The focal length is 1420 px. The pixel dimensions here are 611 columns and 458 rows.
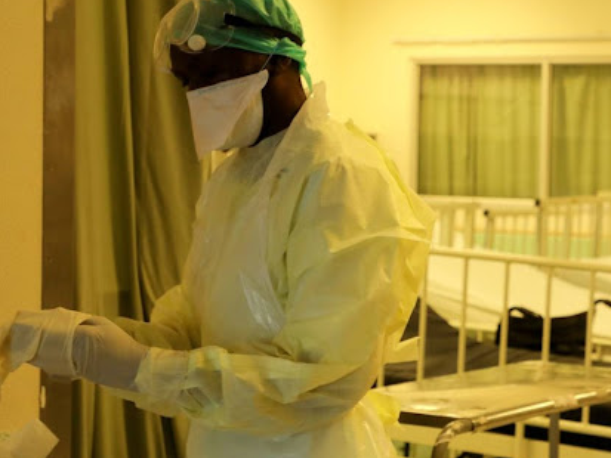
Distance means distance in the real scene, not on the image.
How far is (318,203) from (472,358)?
2889mm

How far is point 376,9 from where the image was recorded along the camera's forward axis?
10.1 m

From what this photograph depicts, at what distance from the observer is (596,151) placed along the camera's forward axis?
30.7ft

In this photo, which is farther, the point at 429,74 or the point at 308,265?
the point at 429,74

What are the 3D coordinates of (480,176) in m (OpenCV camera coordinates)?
(1.21, -0.37, 9.84)

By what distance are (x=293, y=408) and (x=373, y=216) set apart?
302mm

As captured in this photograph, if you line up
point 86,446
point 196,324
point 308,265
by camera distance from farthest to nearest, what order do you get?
point 86,446 > point 196,324 > point 308,265

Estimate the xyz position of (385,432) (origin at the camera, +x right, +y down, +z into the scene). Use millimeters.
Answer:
(134, 341, 2375)

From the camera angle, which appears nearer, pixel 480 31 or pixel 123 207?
pixel 123 207

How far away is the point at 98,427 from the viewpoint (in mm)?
3084

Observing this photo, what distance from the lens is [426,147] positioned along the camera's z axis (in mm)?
10042

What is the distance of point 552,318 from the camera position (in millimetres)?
5116

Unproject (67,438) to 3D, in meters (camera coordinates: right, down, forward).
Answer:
(-0.48, 0.42, 2.89)

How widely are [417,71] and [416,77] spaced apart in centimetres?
5

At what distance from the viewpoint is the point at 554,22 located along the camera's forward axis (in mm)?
9339

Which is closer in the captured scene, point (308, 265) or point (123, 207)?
point (308, 265)

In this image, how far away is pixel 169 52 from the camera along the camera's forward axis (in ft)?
7.22

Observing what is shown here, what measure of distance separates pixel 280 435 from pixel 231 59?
1.85ft

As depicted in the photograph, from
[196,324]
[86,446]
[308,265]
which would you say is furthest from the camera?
[86,446]

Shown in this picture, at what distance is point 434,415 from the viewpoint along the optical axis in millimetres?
2652

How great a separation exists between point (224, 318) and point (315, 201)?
25cm

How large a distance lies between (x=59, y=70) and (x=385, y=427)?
37.5 inches

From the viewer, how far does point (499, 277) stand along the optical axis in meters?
6.15
